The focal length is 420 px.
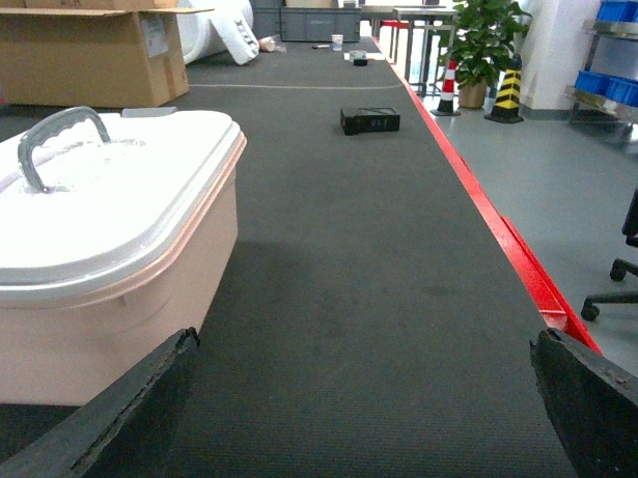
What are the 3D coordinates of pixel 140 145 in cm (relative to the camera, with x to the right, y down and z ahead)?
(-17.1, -8.9, 40.0)

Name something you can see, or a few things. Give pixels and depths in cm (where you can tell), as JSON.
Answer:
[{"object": "potted plant", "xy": [483, 31]}, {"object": "red strip", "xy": [505, 239], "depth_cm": 56.9}, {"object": "small black case", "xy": [368, 121], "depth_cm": 100.3}]

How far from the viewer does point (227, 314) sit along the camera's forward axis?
17.12 inches

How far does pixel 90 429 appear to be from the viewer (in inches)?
2.70

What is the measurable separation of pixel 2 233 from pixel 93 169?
10.8 centimetres

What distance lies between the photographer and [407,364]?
37.6 centimetres

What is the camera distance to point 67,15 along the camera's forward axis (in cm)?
103.2

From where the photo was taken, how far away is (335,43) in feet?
8.535

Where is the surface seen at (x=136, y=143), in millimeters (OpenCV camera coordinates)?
(-178, -93, 407)

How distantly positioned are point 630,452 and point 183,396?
0.088 m

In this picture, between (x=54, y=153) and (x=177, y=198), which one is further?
(x=54, y=153)

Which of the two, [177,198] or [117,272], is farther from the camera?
[177,198]

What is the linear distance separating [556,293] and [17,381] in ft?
1.676

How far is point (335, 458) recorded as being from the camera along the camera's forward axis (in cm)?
30.6

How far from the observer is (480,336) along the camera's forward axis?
0.405 m

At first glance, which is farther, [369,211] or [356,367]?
[369,211]

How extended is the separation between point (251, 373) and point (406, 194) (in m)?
0.442

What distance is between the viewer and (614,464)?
0.244 ft
